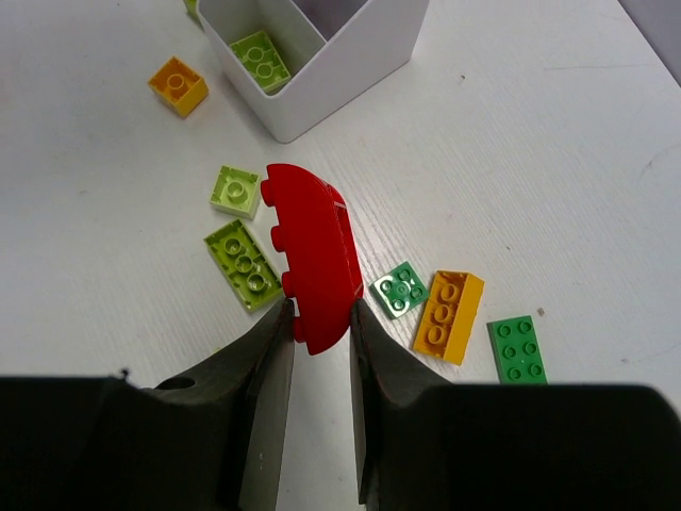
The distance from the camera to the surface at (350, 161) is 343 millimetres.
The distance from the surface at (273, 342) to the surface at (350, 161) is 264 millimetres.
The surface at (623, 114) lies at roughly 356 millimetres from the camera.
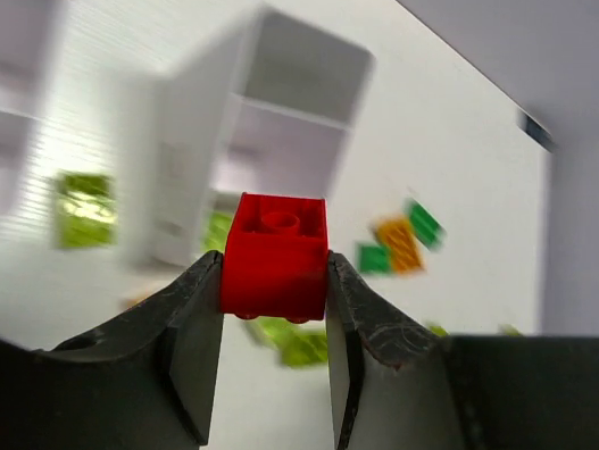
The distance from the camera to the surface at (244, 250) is 137 millimetres.
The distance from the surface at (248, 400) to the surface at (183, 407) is 320 millimetres.
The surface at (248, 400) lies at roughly 386 millimetres from the camera.
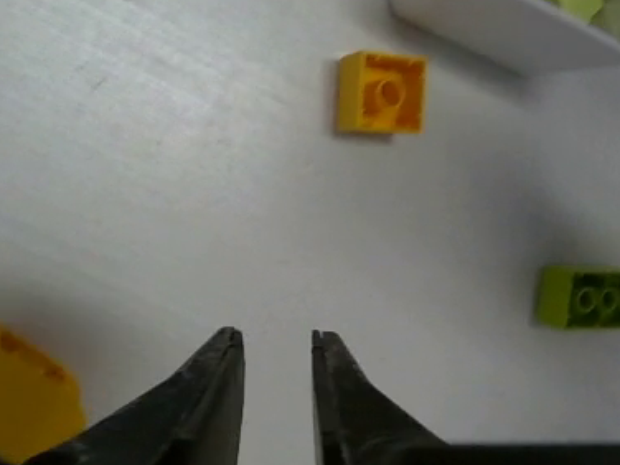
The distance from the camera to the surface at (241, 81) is 272 millimetres.
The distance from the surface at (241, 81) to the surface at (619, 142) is 218 millimetres.
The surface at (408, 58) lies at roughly 275 millimetres from the camera.
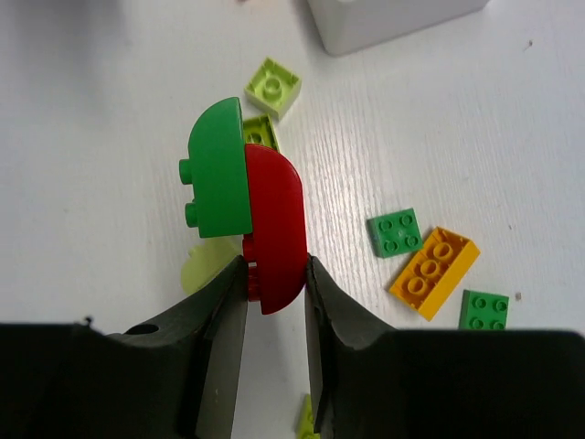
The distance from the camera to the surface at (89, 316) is 279 millimetres.
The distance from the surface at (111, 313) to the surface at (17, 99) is 190 millimetres.
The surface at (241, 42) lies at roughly 291 millimetres from the camera.
